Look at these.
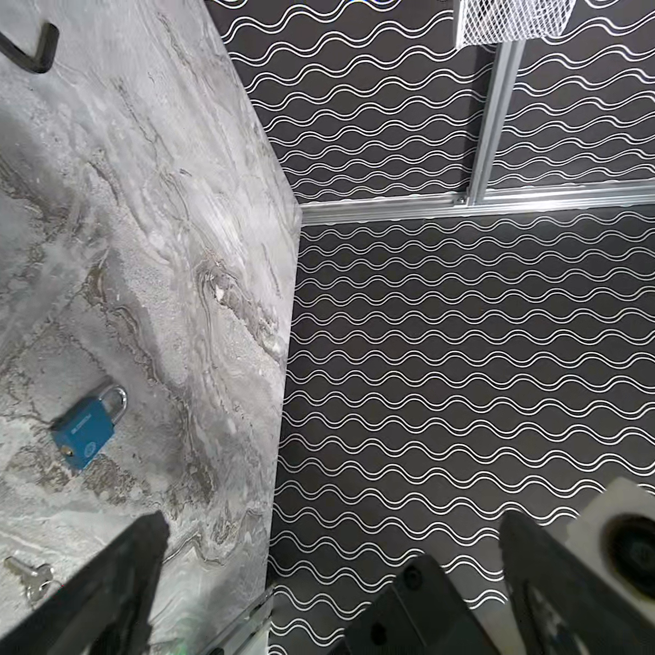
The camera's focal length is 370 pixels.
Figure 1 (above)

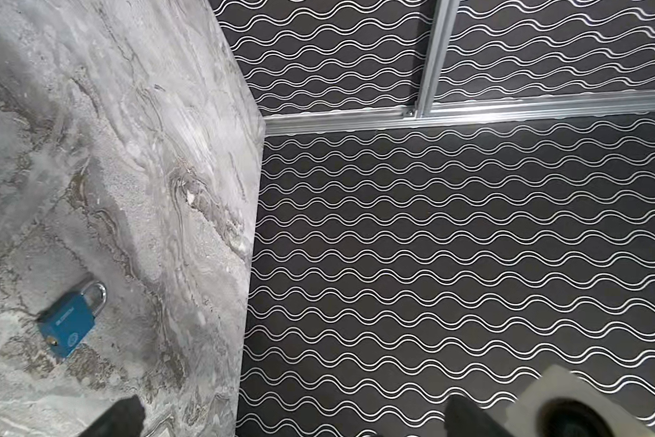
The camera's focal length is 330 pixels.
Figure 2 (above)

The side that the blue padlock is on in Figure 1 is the left.
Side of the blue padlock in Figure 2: left.
